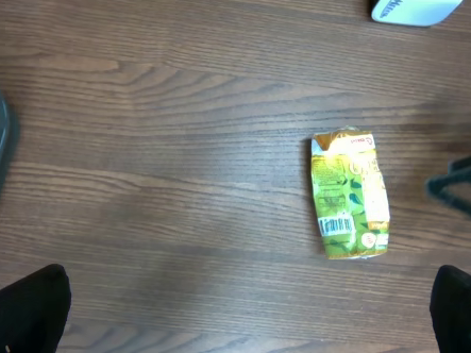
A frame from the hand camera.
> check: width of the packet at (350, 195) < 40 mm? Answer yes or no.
no
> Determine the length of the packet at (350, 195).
I make the packet at (350, 195) about 13.1 cm.
